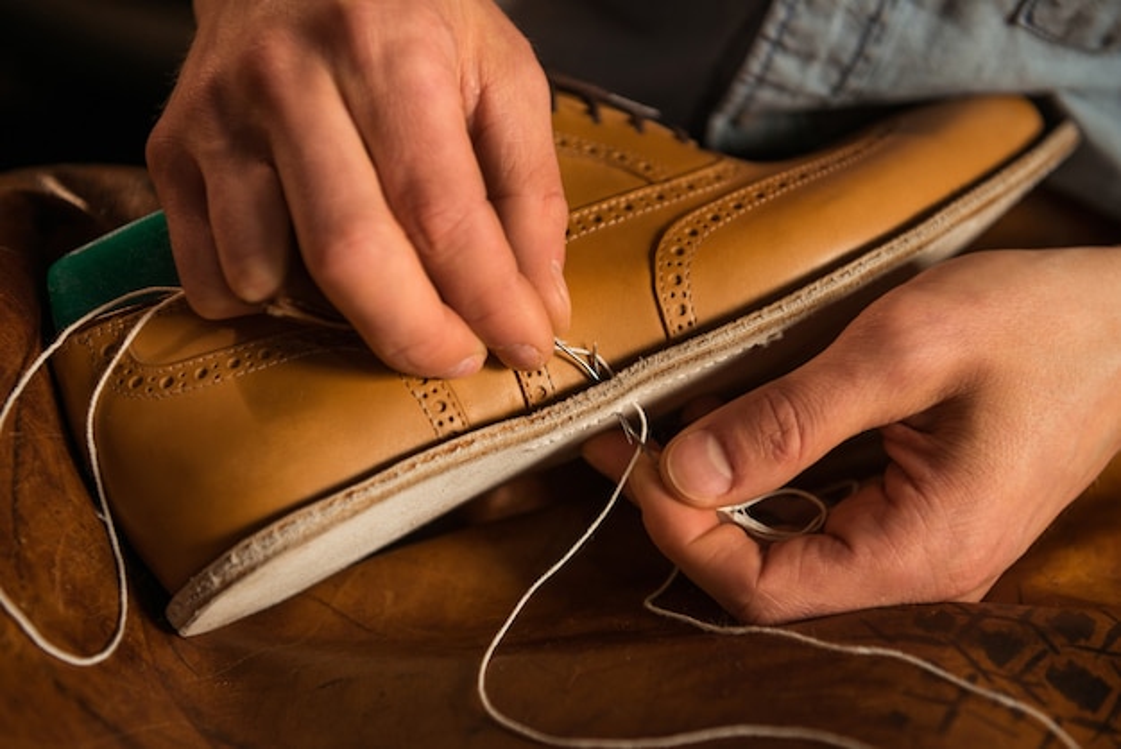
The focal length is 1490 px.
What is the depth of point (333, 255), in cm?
35.7
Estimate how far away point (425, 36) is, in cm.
37.8
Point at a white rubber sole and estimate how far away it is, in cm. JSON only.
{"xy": [568, 420], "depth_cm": 41.1}
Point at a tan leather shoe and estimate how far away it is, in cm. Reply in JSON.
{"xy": [641, 287], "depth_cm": 43.2}
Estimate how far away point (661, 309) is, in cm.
43.2
